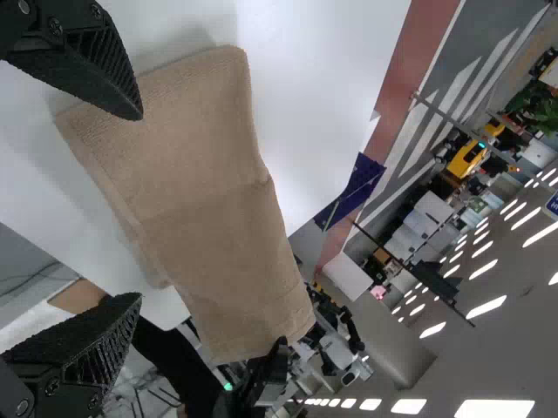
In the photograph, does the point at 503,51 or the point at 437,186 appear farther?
the point at 437,186

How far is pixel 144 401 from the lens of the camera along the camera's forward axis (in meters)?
4.024

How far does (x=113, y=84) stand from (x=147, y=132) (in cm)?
17.9

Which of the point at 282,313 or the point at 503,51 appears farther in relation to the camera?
the point at 503,51

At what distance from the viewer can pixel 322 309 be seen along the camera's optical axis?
3.312m

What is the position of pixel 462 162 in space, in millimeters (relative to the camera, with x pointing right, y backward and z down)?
(3589, -6634, -847)

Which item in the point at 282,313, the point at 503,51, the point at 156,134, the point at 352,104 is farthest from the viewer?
the point at 503,51

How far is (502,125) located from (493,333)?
4847mm

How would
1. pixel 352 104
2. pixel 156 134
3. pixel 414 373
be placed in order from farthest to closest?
pixel 414 373 > pixel 352 104 > pixel 156 134

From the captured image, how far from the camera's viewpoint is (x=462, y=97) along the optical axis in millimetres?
4996

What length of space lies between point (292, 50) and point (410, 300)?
9.919 metres

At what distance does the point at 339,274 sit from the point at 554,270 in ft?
11.070

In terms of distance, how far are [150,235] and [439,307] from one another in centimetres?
841.1

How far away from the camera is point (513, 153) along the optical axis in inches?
337.67

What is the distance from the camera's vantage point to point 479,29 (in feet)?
11.483

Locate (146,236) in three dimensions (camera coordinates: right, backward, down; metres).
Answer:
(-0.153, -0.395, 0.036)

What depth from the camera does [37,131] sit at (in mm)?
266

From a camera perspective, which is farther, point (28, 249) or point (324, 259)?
point (324, 259)

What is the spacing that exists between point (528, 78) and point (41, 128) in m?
9.666

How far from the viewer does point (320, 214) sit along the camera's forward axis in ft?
7.846

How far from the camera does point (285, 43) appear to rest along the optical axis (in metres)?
0.392

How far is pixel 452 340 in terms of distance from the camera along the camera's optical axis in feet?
19.544

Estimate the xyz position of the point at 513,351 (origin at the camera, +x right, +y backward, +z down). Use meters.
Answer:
(3.009, -4.344, 1.873)
